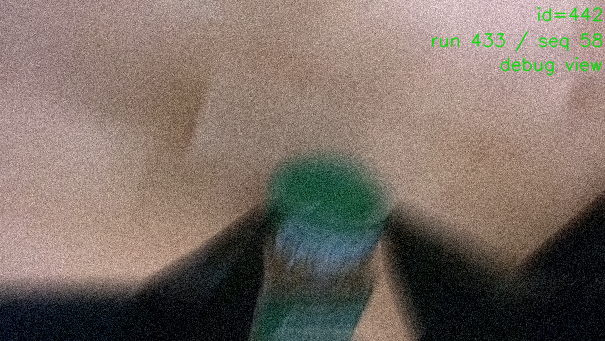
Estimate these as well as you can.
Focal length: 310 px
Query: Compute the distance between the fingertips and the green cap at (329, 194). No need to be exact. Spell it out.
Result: One centimetre
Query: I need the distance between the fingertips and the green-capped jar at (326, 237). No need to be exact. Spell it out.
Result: Two centimetres
